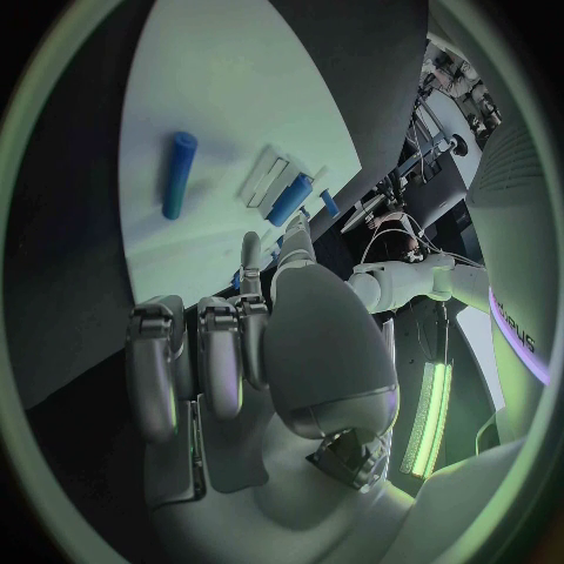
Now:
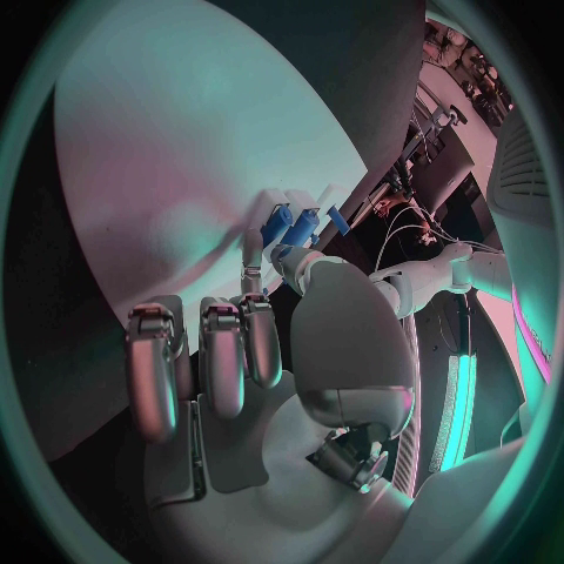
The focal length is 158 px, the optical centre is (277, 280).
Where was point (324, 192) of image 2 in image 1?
[320, 171]
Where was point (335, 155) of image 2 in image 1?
[332, 138]
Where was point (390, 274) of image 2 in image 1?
[373, 268]
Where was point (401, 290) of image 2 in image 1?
[382, 284]
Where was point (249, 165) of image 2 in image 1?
[264, 117]
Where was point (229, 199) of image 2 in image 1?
[243, 141]
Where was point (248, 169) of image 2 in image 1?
[262, 121]
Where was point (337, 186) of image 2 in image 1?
[332, 171]
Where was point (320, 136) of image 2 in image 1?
[321, 115]
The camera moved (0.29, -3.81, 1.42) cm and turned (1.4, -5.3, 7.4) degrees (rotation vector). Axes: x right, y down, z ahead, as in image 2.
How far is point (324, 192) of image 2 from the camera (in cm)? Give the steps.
In image 1: (320, 171)
Lens distortion: too large to triangulate
Estimated depth ≈ 18.7 cm
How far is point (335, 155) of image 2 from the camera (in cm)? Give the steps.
In image 1: (332, 138)
Lens distortion: too large to triangulate
Estimated depth ≈ 13.7 cm
